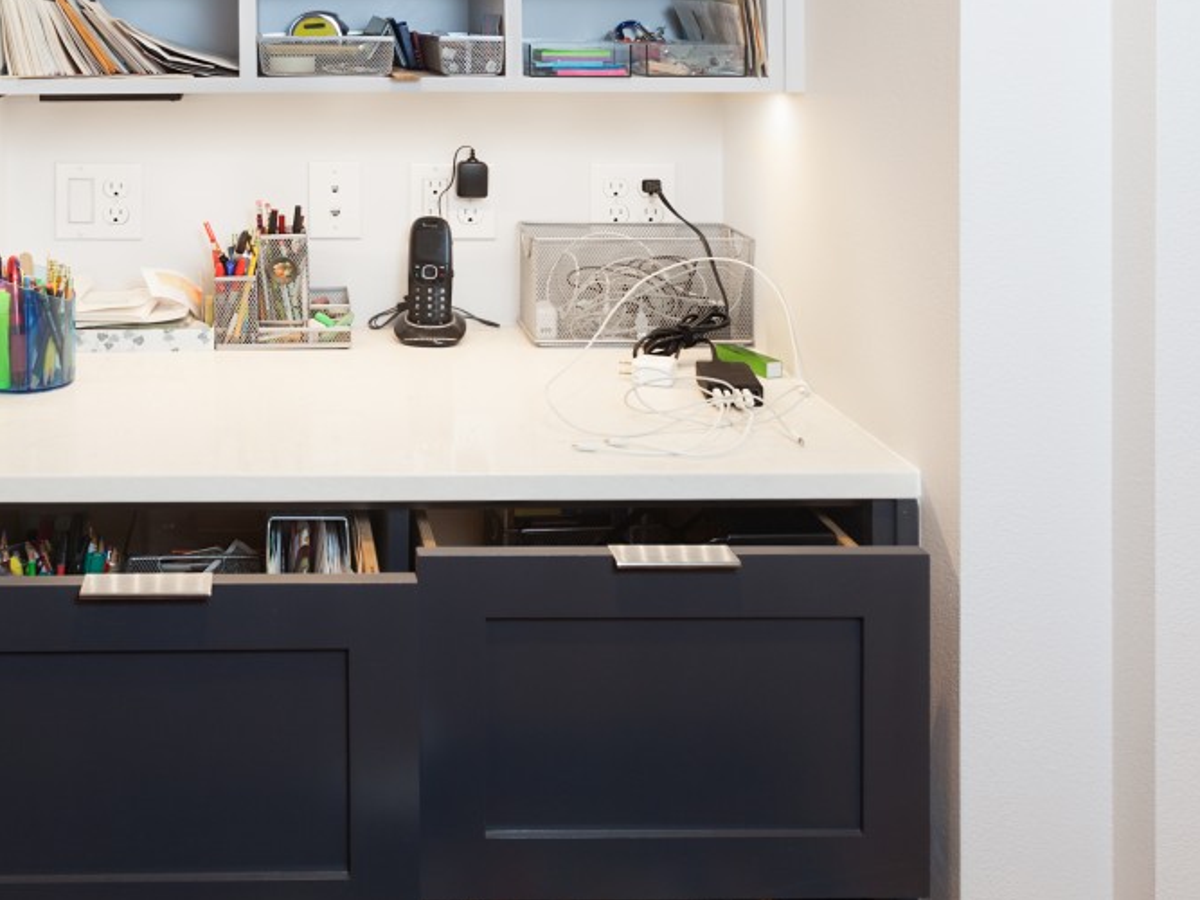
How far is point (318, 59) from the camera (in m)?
2.525
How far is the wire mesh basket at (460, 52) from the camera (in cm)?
250.6
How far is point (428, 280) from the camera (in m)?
2.660
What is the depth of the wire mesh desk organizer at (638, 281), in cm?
264.3
